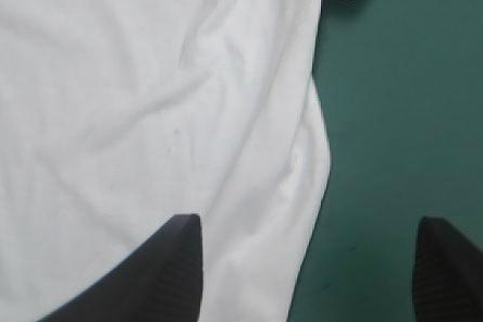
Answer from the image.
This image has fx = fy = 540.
the T-shirt at pixel (137, 13) forward offset from the gripper tips along the gripper's axis: 31.2 centimetres
the T-shirt at pixel (137, 13) lateral offset from the fingertips: 12.9 centimetres left
